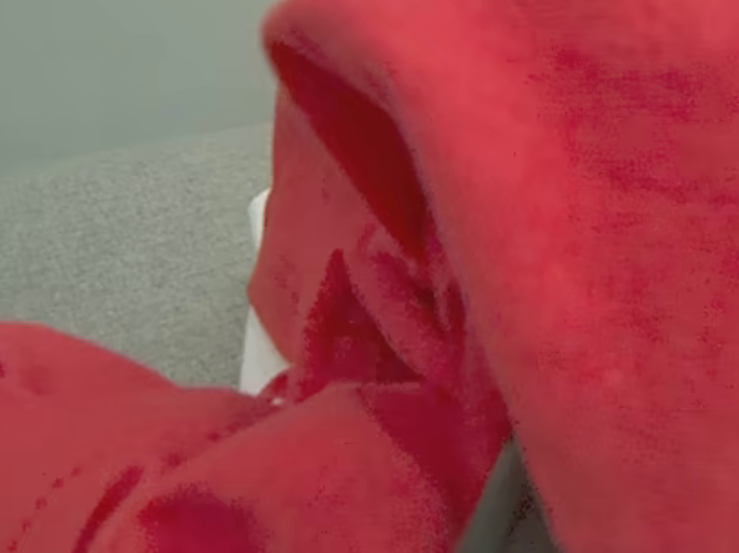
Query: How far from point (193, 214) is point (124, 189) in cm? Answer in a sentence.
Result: It's about 3.6 cm.
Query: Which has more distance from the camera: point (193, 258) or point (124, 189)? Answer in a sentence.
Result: Point (124, 189) is the more distant one.
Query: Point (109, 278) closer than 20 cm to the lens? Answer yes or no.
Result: No
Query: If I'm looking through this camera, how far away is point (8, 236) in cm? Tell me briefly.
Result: Around 31.8 cm.
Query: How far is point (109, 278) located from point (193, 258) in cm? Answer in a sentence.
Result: I get 2.2 cm.
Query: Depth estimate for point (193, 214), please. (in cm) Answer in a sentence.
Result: It's 31.4 cm away.
